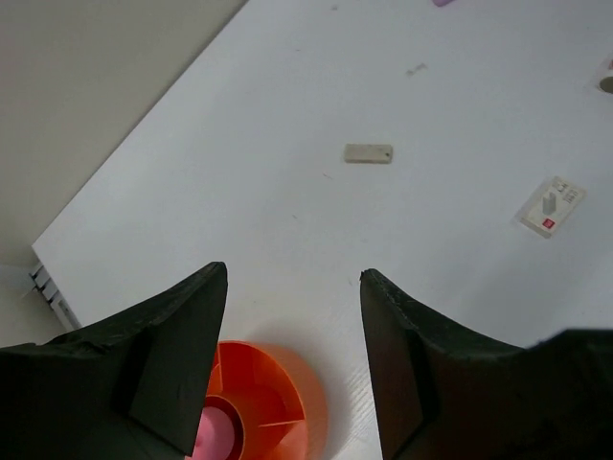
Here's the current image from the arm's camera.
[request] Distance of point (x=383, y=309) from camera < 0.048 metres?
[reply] No.
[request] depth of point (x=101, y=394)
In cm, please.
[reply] 6 centimetres.
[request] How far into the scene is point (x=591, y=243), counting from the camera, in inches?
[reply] 14 inches.
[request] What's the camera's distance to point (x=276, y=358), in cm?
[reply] 33 centimetres.
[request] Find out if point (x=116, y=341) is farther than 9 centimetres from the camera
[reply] No.
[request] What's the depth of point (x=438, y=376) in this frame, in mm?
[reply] 61 millimetres.
